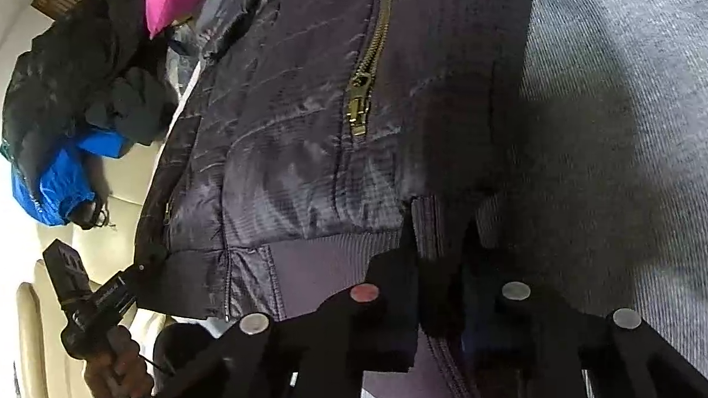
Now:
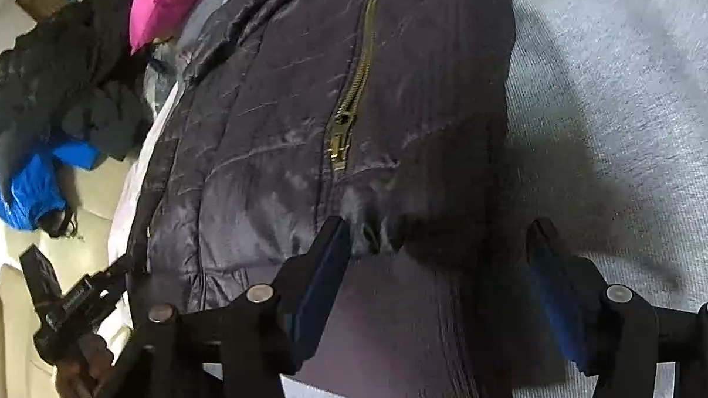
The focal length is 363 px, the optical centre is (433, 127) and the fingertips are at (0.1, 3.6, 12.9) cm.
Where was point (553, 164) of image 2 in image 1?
[592, 134]
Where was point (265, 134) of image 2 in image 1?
[282, 103]
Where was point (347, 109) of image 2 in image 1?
[366, 71]
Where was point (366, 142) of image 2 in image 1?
[388, 105]
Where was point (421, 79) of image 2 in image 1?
[439, 34]
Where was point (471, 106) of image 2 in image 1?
[490, 59]
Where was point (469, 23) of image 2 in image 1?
out of view
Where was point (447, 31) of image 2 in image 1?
out of view
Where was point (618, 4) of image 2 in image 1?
out of view
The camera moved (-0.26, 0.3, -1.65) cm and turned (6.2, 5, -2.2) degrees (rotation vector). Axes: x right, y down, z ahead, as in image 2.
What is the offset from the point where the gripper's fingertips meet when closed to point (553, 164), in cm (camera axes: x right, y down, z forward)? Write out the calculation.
Same point in image 1: (592, 134)
Lens distortion: small
Without the rotation = (592, 134) rotated by (-6.2, -5, 2.2) degrees = (556, 178)
Shift in y = 178 - 164 = 14 px
Pixels from centre = 178 - 127 = 51 px
Depth = (focal length × move down - pixels from centre × move ahead) / shift = (363 × 0.3 - 51 × (-1.65)) / 14 = (108.9 - (-84.15)) / 14 = 193.05 / 14 = 13.8 cm
Right of the camera ≈ 4.7 cm
Down from the camera ≈ 1.5 cm
Offset = (right, down, depth) - fingertips = (4.7, 1.5, 13.8) - (0.1, 3.6, 12.9) = (4.6, -2.1, 0.9) cm
If I closed now, would that point be between the fingertips? no
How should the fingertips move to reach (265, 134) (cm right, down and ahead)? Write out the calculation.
Same point in image 1: (282, 103)
Lens distortion: too large to triangulate
Depth by eye ≈ 21.7 cm
Right of the camera ≈ -10.9 cm
Down from the camera ≈ 0.4 cm
Offset = (right, down, depth) - fingertips = (-10.9, 0.4, 21.7) - (0.1, 3.6, 12.9) = (-11.0, -3.2, 8.8) cm
If I closed now, would that point be between the fingertips? no
